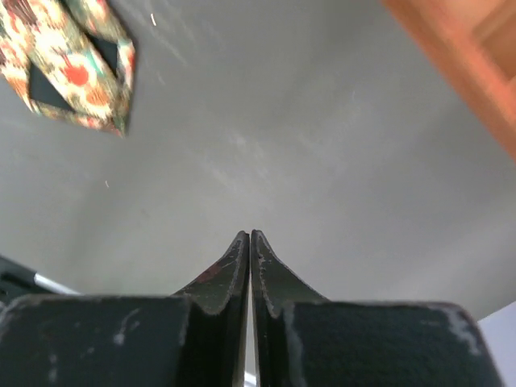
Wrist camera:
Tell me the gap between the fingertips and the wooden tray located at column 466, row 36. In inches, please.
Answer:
Approximately 6.1 inches.
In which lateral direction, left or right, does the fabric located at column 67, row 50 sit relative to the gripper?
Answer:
Left.
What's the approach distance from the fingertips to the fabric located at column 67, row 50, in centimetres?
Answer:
Approximately 9.3 centimetres.
